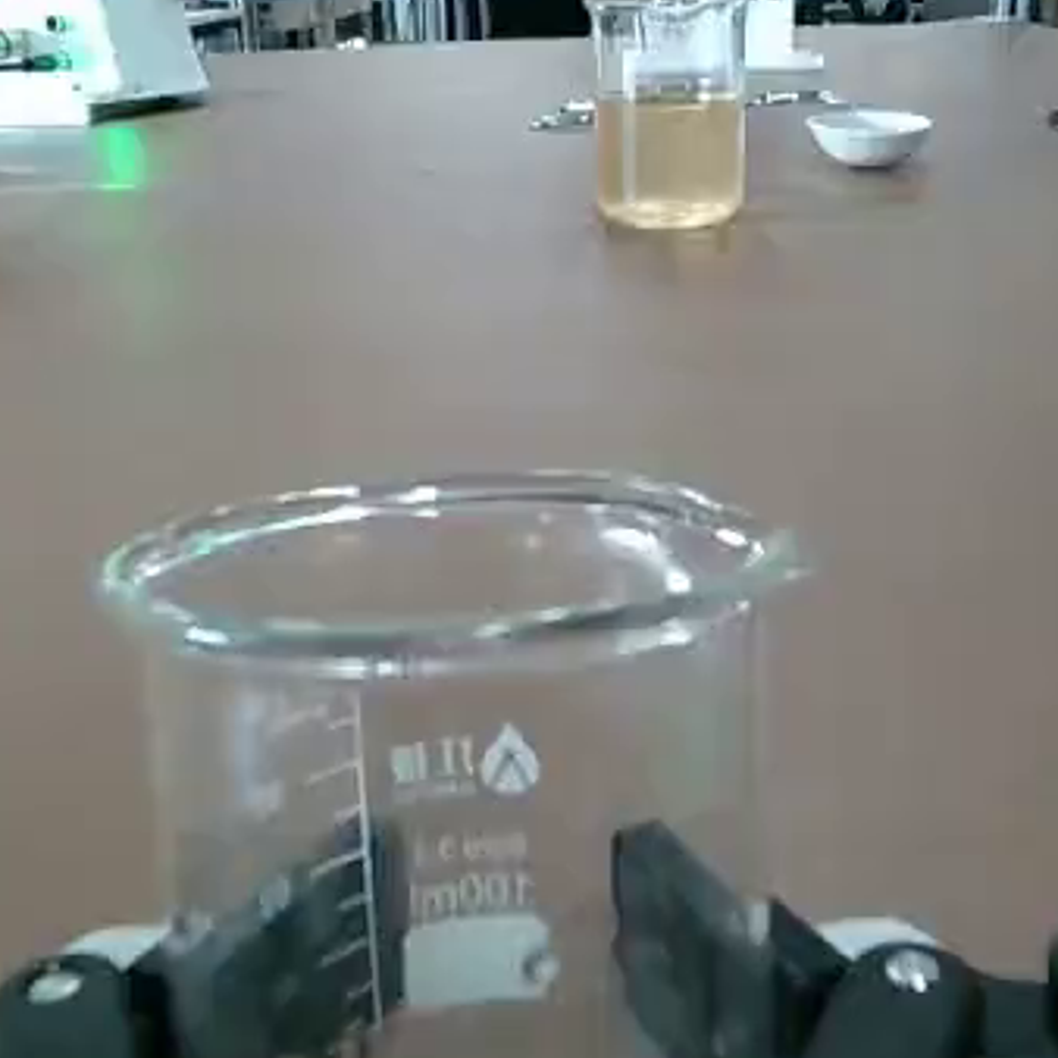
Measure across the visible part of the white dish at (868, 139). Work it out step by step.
True size: about 6.0 cm
Opposite edges: (815, 137), (928, 137)
Size in the image = 928 - 815 = 113 px
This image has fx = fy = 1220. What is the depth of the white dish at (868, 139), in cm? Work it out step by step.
Distance = focal length * true size / size in the image = 1220 * 6.0 / 113 = 64.8 cm
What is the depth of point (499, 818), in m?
0.10
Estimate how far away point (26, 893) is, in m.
0.17
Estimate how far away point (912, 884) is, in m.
0.17
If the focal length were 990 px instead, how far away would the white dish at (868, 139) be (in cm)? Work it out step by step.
Distance = focal length * true size / size in the image = 990 * 6.0 / 113 = 52.6 cm
